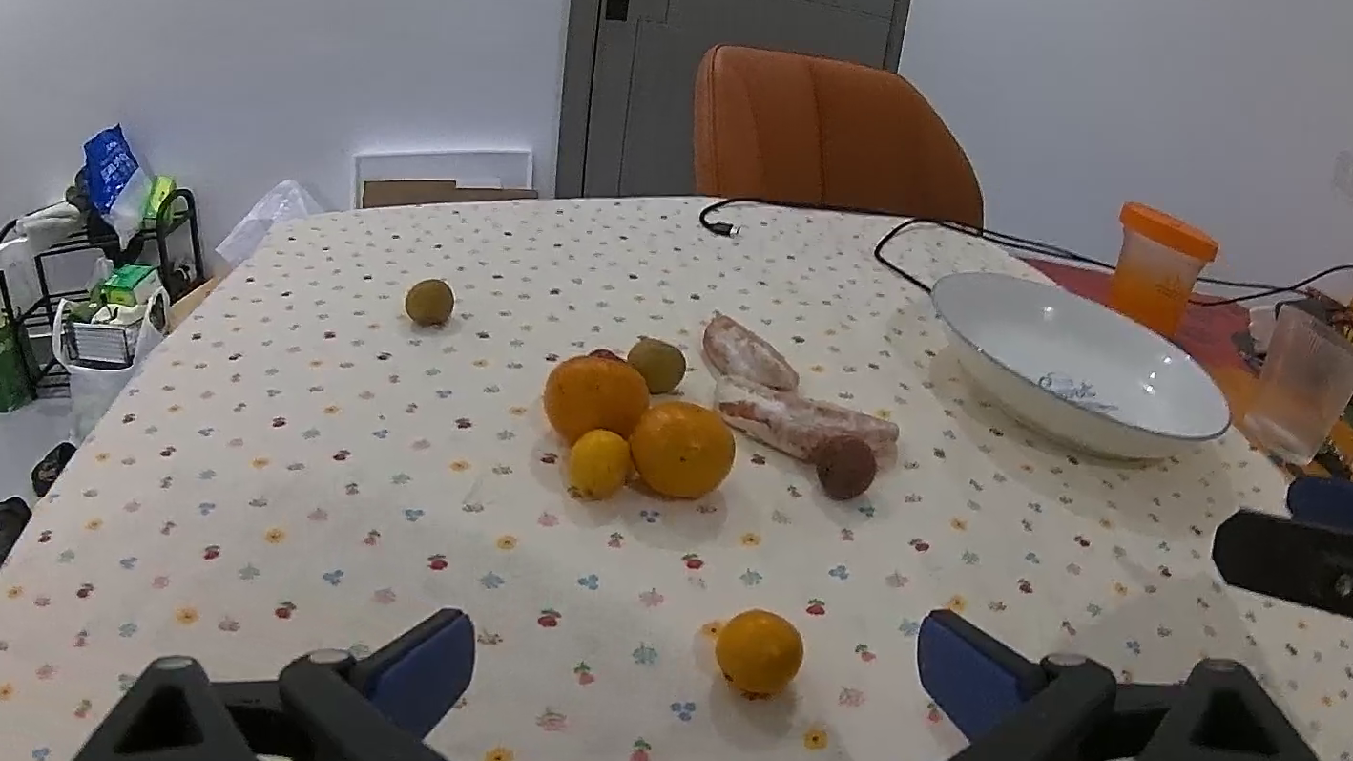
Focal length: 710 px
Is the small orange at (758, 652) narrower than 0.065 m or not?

Yes.

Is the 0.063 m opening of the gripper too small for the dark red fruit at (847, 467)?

No.

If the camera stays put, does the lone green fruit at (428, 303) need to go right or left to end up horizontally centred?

Right.

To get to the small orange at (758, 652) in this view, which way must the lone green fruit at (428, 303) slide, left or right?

Right.

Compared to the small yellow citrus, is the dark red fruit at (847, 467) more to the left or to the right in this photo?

Right.

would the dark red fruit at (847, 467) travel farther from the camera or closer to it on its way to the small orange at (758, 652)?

Closer.

